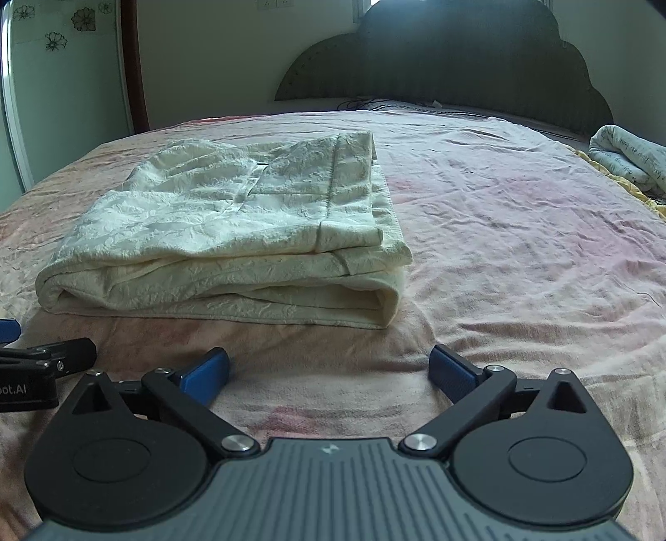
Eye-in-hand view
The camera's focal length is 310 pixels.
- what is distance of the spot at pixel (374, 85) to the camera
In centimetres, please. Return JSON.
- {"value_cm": 119.4}
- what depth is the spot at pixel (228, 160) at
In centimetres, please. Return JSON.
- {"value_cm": 26.3}
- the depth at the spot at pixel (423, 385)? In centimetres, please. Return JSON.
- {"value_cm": 12.9}
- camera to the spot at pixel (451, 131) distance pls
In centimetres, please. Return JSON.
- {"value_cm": 52.2}
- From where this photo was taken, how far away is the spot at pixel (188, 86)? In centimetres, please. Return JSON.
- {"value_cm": 120.0}
